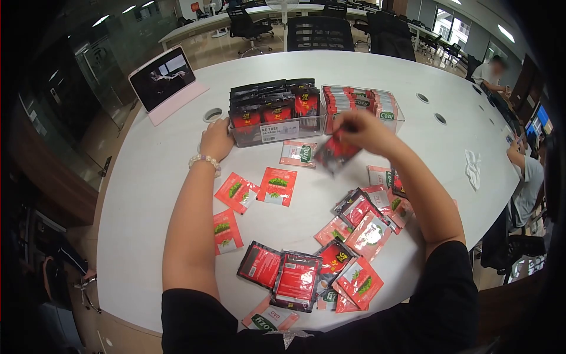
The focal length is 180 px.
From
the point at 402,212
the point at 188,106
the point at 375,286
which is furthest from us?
the point at 188,106

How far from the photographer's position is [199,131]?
475mm

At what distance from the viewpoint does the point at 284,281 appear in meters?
0.250

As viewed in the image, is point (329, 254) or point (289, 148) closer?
point (329, 254)

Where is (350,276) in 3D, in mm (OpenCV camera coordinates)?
(108, 157, 239)

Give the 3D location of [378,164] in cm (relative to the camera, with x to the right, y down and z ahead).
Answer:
(22.0, -2.9, 36.9)

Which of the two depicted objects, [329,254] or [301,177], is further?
[301,177]

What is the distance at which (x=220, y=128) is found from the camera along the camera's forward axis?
383 mm

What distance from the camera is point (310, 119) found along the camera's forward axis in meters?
0.403

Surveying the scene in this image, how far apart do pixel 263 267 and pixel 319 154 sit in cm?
22.7

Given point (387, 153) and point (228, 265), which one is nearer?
point (387, 153)

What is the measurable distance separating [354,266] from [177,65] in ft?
2.731

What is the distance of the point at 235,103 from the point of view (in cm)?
37.0

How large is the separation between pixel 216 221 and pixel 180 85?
22.95 inches

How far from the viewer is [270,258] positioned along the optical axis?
0.915 feet

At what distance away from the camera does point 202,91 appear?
22.07 inches

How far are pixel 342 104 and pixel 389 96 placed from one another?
0.528ft

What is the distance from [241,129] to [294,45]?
2.729 ft

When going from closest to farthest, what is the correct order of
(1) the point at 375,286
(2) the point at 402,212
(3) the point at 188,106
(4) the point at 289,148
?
1. (1) the point at 375,286
2. (2) the point at 402,212
3. (4) the point at 289,148
4. (3) the point at 188,106

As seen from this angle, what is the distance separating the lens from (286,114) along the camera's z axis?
35.6 cm

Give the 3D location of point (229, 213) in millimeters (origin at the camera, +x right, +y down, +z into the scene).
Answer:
(-97, 68, 320)

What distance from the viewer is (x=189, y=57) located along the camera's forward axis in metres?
3.559

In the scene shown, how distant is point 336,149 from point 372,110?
0.185 m
